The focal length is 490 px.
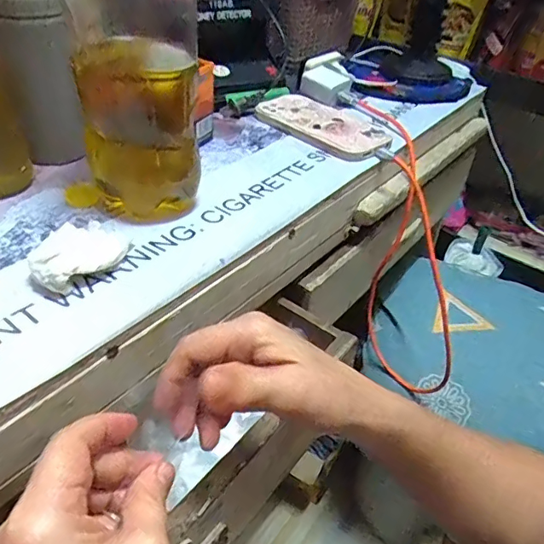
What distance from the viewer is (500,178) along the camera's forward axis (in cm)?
88.8

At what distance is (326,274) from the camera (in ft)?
1.77

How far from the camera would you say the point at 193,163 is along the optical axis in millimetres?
418

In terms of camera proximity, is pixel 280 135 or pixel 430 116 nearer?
pixel 280 135

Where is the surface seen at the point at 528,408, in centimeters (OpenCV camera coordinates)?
(33.4, 17.7, 64.4)

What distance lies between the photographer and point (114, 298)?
0.35 metres

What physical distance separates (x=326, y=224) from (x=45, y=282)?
11.48 inches

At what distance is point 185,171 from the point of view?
41.4cm

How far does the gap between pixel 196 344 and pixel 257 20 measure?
1.705 ft

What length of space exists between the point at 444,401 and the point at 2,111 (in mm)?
606

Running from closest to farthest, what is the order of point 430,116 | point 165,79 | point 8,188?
point 165,79 < point 8,188 < point 430,116

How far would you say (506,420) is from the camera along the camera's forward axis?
0.64 metres

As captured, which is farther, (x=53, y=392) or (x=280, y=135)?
(x=280, y=135)

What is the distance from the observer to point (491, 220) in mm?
1008

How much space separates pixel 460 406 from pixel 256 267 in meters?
0.39

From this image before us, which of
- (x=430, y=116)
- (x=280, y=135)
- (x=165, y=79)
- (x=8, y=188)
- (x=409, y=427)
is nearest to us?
(x=409, y=427)

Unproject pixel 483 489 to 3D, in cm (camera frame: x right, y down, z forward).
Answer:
(13.1, 13.4, 30.6)

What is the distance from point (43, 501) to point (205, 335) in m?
0.11

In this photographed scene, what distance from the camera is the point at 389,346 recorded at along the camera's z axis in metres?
0.72

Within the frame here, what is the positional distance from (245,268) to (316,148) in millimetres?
203

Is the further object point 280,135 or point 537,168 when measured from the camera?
point 537,168

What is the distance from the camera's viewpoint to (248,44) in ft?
2.15

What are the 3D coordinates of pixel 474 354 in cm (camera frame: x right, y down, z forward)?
(28.4, 11.5, 69.3)
